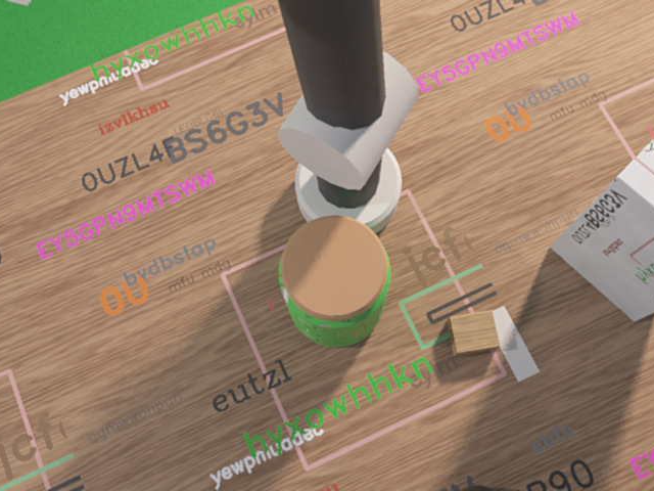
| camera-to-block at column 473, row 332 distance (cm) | 59.6 |
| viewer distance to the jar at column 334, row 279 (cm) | 50.5 |
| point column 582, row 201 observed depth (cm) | 64.2 |
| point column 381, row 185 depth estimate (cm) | 61.4 |
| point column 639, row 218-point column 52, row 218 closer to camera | point column 639, row 218 |
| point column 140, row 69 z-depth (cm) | 69.0 |
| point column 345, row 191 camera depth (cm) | 57.1 |
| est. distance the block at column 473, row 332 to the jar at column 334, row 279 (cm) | 15.4 |
